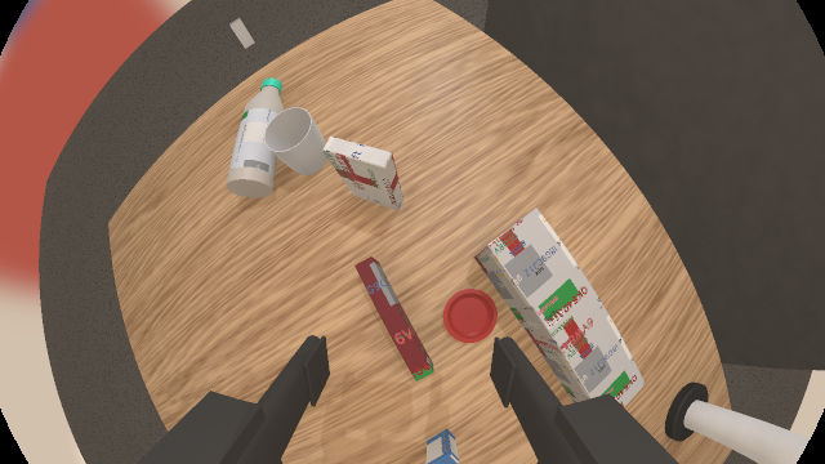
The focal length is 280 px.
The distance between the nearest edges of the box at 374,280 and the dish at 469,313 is 2.8 cm.
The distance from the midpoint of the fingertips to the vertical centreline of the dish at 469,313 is 4.9 cm.
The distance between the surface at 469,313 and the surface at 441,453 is 14.0 cm.
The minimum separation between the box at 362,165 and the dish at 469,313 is 10.3 cm.
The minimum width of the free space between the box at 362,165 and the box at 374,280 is 5.7 cm.
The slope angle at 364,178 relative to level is 90 deg.
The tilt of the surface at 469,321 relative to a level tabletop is 0 deg.
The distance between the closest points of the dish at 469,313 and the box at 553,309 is 1.1 cm.
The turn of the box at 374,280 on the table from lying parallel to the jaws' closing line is 62 deg.
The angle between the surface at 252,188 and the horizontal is 90 deg.
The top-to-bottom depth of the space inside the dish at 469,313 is 0.7 cm.
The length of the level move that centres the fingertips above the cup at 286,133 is 23.0 cm.
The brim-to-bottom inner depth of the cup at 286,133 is 6.0 cm.
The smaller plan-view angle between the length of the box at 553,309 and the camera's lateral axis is 55 deg.
